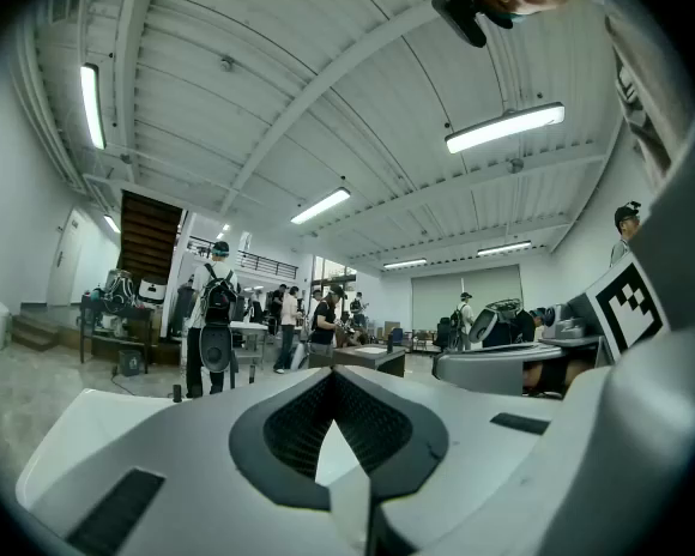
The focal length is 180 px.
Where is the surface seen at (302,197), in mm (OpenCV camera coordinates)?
(-694, -1270, 2623)

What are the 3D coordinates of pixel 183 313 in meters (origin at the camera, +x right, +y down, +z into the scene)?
(-2.746, 0.623, 2.365)

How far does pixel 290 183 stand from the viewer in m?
2.32

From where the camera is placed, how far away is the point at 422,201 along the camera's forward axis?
2307 millimetres

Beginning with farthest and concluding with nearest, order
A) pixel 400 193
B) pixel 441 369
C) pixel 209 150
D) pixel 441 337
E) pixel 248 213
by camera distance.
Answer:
pixel 441 337
pixel 248 213
pixel 400 193
pixel 209 150
pixel 441 369

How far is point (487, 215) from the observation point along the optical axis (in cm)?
268.8

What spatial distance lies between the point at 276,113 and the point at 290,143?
0.38m

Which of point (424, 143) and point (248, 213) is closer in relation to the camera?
point (424, 143)

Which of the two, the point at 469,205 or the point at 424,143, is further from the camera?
the point at 469,205

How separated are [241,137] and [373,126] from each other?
4.640ft

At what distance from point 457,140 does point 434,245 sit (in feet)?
9.52

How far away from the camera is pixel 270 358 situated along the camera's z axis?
3.40 m

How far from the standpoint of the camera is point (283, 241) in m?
3.84

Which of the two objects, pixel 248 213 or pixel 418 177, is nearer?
pixel 418 177

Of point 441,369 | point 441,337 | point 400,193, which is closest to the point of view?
point 441,369

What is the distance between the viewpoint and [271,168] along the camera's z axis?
1.99 meters

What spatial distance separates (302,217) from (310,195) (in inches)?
14.45

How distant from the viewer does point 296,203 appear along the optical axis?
109.07 inches

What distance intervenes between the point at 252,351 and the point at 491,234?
519.2cm

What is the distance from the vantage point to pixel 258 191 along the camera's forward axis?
2.43m

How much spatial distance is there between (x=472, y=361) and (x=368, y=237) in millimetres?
3981

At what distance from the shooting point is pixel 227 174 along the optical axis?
6.598 ft

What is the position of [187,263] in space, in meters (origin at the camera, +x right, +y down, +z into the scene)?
(-3.651, -0.325, 3.269)
